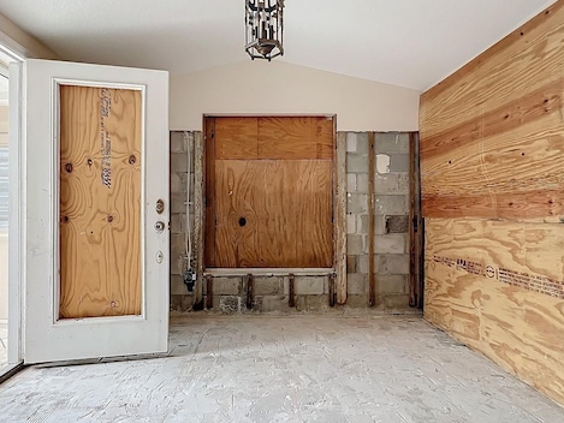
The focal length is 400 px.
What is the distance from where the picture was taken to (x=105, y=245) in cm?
272

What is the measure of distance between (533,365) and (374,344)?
1.05m

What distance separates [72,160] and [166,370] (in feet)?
5.00

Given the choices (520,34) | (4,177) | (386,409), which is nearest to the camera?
(386,409)

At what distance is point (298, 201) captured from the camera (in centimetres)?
412

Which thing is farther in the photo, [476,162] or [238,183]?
[238,183]

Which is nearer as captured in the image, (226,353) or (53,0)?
(53,0)

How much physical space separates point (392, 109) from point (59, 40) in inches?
116

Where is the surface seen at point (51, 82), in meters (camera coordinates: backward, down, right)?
(-2.55, -0.84, -1.50)

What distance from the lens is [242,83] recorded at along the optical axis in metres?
3.97

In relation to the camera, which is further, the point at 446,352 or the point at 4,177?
the point at 4,177

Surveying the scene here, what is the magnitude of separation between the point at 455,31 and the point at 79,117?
8.53 ft

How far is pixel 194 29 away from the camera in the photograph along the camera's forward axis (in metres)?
3.10

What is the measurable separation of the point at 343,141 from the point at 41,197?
106 inches

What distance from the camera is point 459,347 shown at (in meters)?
3.01

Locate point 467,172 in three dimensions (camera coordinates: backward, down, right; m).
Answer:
(-3.08, -0.29, 1.38)

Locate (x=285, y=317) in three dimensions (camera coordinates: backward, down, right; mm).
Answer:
(-3836, 1015, 29)

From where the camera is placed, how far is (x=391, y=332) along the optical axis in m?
3.39

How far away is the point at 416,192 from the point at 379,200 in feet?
1.21

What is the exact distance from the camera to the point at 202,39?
329 centimetres

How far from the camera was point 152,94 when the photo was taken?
2782 mm

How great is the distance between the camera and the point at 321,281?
158 inches

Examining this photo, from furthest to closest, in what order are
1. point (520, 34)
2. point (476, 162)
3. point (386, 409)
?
point (476, 162), point (520, 34), point (386, 409)
